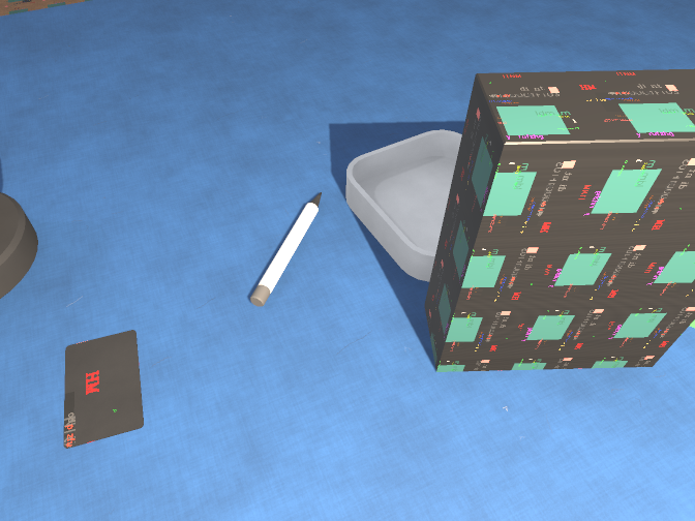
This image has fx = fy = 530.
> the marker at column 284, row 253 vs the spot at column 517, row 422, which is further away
marker at column 284, row 253
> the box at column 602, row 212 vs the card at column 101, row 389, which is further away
card
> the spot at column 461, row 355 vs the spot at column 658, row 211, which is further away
spot at column 461, row 355
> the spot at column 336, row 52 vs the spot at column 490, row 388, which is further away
spot at column 336, row 52
